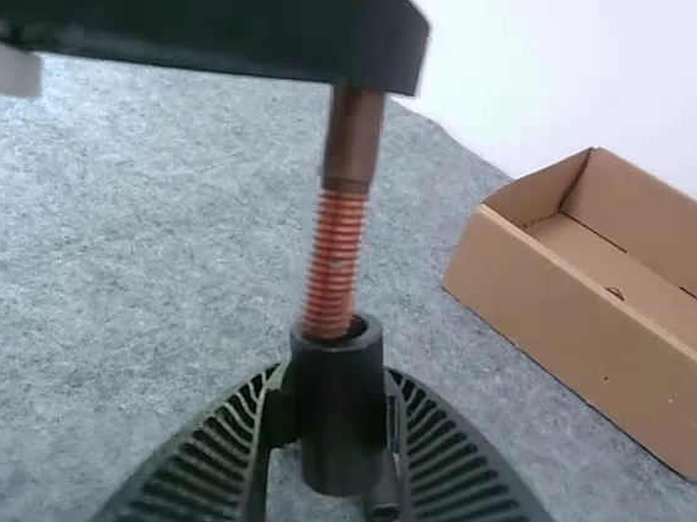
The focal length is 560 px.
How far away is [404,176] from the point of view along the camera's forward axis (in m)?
0.47

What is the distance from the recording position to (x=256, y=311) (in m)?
0.32

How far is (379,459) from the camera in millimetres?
127

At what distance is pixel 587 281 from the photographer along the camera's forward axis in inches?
11.88

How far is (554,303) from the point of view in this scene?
31.8cm

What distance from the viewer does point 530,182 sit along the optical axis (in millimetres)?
395

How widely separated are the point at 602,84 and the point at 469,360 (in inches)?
11.00

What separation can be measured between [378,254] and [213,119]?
18.8 centimetres

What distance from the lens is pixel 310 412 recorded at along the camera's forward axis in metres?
0.12

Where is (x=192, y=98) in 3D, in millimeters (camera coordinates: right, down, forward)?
(-130, -136, 480)

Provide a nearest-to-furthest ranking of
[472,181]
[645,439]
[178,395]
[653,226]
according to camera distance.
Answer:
[178,395] < [645,439] < [653,226] < [472,181]

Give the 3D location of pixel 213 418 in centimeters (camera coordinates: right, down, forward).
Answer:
(-2.5, 2.9, 10.4)

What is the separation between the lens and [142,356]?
0.923 ft

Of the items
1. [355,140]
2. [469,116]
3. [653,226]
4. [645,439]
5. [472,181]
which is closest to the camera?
[355,140]

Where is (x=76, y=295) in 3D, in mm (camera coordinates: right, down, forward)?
(-142, 18, 300)

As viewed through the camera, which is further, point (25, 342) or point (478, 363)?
point (478, 363)

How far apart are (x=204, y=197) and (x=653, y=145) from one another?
35.5cm

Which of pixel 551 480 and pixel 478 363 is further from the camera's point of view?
pixel 478 363

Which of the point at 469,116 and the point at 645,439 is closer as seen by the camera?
the point at 645,439

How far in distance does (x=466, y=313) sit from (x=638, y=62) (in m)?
0.26

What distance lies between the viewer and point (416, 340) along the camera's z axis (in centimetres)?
33.2

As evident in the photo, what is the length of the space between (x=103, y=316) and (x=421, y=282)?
0.632ft

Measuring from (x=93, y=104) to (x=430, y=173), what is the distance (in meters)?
0.27
